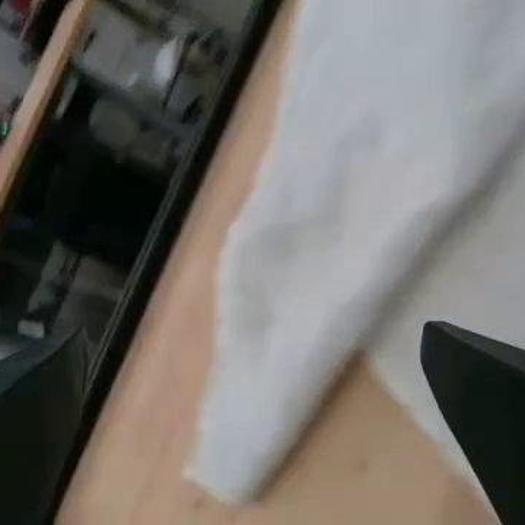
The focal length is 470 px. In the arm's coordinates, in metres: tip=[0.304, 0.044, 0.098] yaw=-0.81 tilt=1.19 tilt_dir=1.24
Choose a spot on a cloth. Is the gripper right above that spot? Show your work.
Cloth: at (426, 82)
Going straight down, the gripper lands at: (470, 438)
Error right in the image ≈ 0.035 m, ignoring height (the point only appears left of the landing spot because of the viewpoint)
Error up in the image ≈ 0.176 m
Image right, in the arm's axes = (cos(yaw), sin(yaw)) = (cos(-0.81), sin(-0.81)) = (0.689, -0.724)
Image up, in the arm's axes = (-sin(yaw), cos(yaw)) = (0.724, 0.689)
Move = error right × image right + error up × image up = 0.035 × (0.689, -0.724) + 0.176 × (0.724, 0.689) = (0.152, 0.096) m
Goal = tip + move = (0.304, 0.044) + (0.152, 0.096) = (0.456, 0.140) m
Distance to move = √(0.152² + 0.096²) = 0.180 m
Lined up (within 0.02 m)? 0.180 ≥ 0.02, so no
